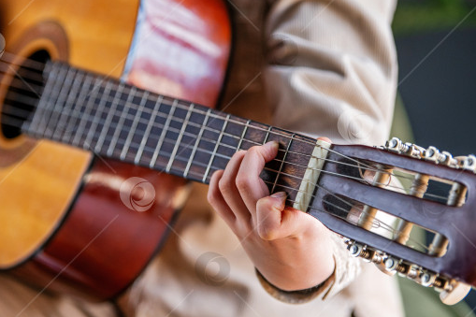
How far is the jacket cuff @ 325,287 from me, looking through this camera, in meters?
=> 0.686 m
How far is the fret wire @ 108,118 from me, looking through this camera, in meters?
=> 0.732 m
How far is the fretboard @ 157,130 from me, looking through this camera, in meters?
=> 0.699 m
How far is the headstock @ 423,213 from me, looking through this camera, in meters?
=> 0.521 m
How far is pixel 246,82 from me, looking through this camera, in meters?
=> 0.841 m
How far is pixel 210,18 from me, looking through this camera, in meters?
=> 0.796 m
